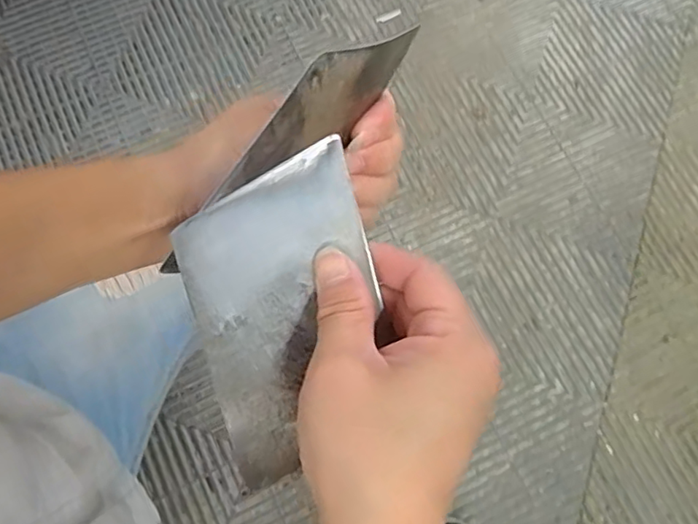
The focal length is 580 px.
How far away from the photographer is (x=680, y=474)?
2.387 ft

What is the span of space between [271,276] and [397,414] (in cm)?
7.7

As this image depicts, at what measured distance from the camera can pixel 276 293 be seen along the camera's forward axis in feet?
0.759

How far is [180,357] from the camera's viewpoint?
580 mm

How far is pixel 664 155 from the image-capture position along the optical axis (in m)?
0.820

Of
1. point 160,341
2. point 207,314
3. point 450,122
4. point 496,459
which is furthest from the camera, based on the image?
point 450,122

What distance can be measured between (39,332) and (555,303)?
61.2 centimetres

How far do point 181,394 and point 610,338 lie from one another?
56.6 centimetres

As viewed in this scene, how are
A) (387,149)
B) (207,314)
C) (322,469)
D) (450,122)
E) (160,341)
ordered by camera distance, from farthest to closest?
(450,122) > (160,341) > (387,149) > (207,314) > (322,469)

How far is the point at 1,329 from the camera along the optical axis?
0.491m

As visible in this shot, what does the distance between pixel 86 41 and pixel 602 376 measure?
896mm

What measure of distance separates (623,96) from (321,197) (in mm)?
788

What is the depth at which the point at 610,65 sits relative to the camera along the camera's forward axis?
877 mm

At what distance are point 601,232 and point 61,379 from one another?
680 mm

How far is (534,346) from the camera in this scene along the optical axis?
2.506ft

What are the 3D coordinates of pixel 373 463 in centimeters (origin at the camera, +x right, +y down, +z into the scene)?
(0.8, 6.5, 18.7)

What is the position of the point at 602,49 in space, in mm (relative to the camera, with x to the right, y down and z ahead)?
(387, -324, 883)

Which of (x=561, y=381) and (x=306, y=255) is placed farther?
(x=561, y=381)

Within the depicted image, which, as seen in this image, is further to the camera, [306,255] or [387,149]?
[387,149]

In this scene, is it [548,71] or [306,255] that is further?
[548,71]

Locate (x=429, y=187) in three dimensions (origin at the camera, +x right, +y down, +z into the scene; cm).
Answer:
(11.1, -10.4, 80.3)

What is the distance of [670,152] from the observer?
0.821m

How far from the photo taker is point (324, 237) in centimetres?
23.3
